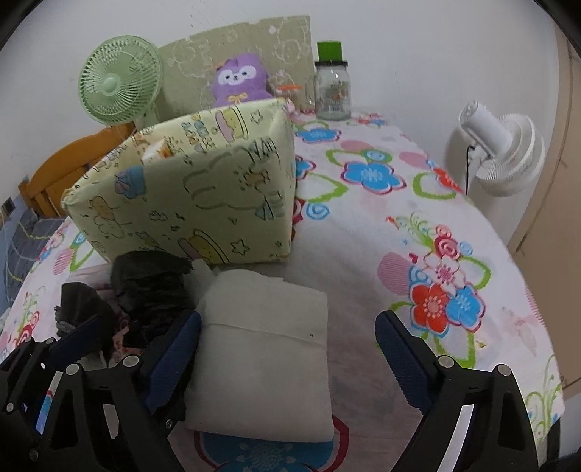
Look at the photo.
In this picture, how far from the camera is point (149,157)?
About 20.2 centimeters
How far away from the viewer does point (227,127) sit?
About 23.9 centimeters
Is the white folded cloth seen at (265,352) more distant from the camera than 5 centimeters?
Yep
